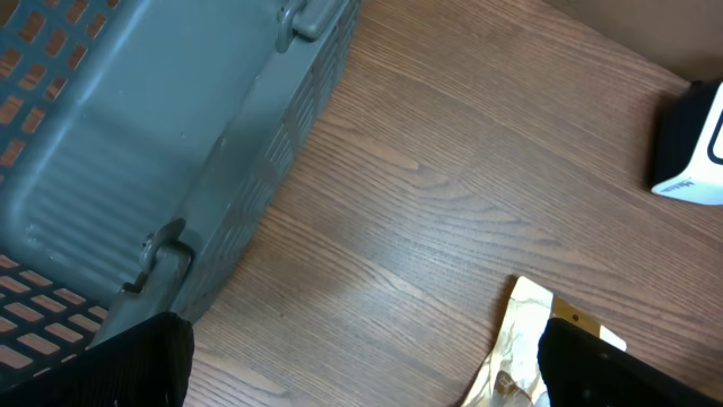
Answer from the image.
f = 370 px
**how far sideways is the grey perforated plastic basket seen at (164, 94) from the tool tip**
21.9cm to the left

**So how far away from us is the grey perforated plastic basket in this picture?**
40.1cm

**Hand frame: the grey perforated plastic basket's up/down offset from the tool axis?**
0.5cm up

